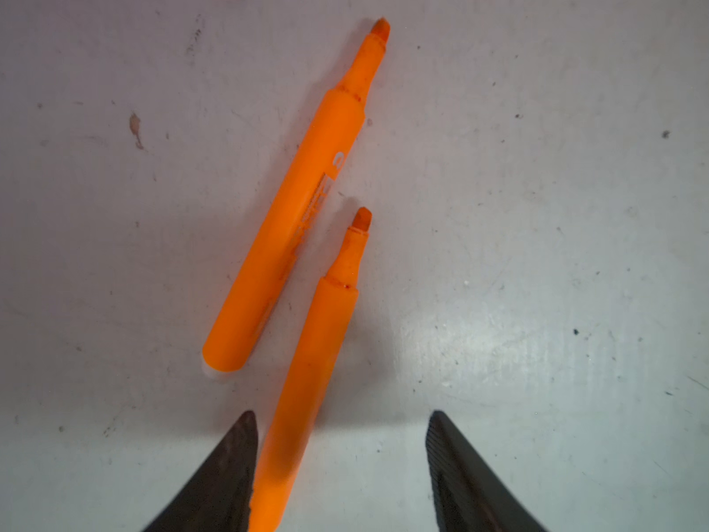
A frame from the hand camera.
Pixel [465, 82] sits 10.4 centimeters from the camera.
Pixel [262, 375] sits 11.5 centimeters from the camera.
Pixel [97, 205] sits 10.1 centimeters from the camera.
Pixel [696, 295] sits 12.4 centimeters from the camera.
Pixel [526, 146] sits 10.9 centimeters from the camera.
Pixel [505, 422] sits 12.6 centimeters from the camera.
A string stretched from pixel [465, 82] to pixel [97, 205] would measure 13.5 centimeters.
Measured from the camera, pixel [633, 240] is 11.8 centimeters away.
